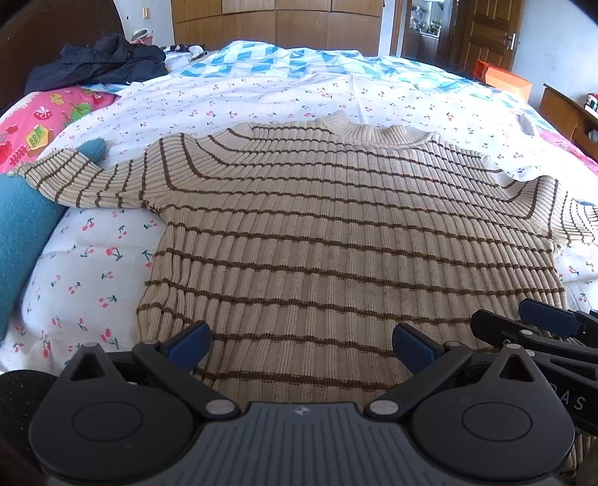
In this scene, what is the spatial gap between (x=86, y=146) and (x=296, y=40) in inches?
83.49

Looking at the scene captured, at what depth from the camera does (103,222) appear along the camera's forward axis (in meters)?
0.22

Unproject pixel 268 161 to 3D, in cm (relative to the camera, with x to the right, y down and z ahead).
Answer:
(-3.4, -10.4, 28.1)

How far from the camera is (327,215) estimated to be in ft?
0.73

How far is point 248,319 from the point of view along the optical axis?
16.5 centimetres

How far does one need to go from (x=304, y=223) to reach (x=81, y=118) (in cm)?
57.8

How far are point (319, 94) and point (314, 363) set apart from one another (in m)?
0.45

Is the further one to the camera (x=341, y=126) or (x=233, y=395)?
(x=341, y=126)

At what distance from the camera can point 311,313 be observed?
0.552 ft

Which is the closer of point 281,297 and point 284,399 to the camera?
point 284,399

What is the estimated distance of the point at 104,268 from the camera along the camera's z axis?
0.18 m

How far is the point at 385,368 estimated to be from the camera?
14.8 cm

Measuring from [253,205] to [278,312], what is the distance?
0.10 metres

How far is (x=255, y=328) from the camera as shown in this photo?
0.16 m

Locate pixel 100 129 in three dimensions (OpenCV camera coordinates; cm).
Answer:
(-37.1, -24.0, 37.4)

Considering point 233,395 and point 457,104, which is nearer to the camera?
point 233,395

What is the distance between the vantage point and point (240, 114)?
39.5 cm
